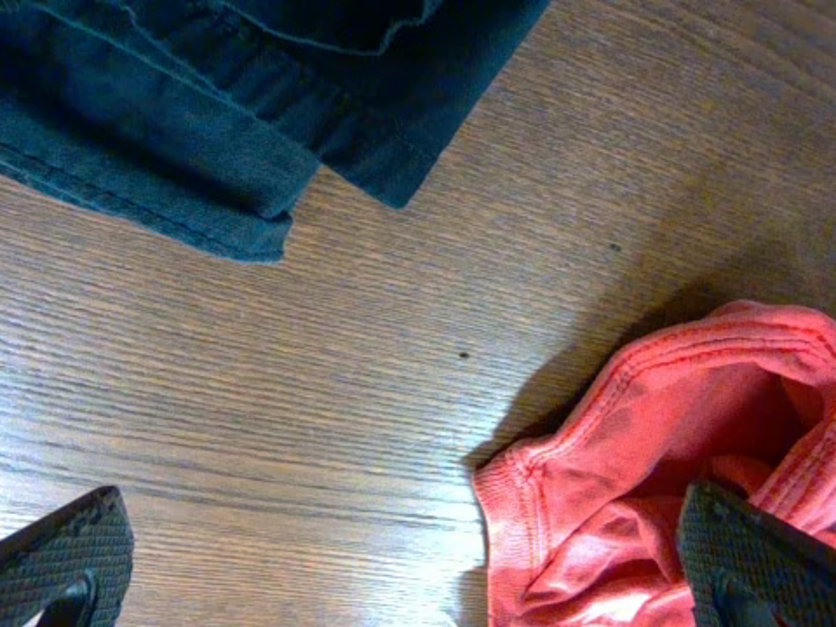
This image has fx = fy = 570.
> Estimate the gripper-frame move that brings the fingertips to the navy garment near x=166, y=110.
left: 43 mm / up: 61 mm / forward: 35 mm
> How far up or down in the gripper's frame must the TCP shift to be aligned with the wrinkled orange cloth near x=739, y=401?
down: 29 mm
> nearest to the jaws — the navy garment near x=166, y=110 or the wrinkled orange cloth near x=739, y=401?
navy garment
